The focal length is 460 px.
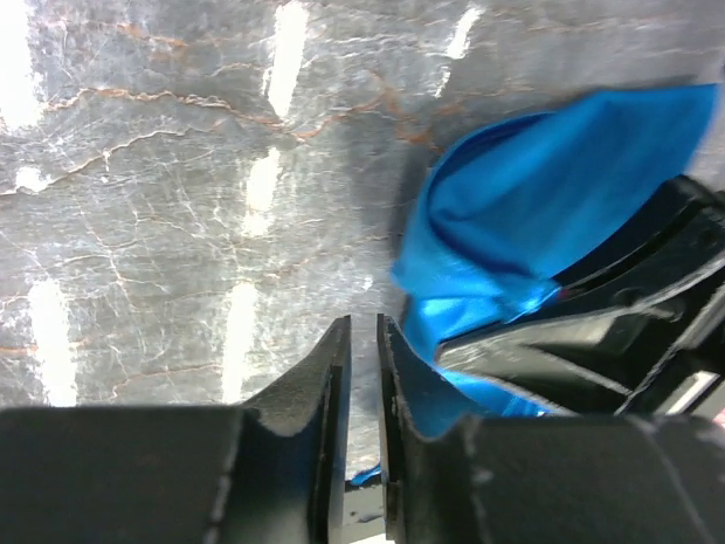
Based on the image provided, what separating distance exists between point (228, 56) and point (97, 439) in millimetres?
142

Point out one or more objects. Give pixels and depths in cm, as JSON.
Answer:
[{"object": "napkin", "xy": [538, 187], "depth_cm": 21.7}]

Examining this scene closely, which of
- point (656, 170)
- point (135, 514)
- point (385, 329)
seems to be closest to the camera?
point (135, 514)

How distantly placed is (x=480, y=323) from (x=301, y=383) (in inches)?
4.91

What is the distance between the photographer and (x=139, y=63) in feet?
0.456

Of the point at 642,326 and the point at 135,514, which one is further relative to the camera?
the point at 642,326

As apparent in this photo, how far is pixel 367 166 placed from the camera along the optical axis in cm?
19.2

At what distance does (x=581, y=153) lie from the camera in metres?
0.218

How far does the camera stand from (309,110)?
167 mm

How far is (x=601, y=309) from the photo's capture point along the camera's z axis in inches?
6.96

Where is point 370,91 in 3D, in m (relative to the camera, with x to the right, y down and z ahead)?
(0.003, -0.067, 0.171)

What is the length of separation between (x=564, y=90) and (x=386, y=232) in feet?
0.333

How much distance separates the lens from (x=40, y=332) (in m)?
0.188

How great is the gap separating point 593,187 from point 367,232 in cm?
11.3

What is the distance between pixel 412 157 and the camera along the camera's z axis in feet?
0.646

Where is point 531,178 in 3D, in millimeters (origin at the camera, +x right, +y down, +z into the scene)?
(80, -44, 214)

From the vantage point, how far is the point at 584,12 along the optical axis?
0.592 feet

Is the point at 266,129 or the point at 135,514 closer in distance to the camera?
the point at 135,514
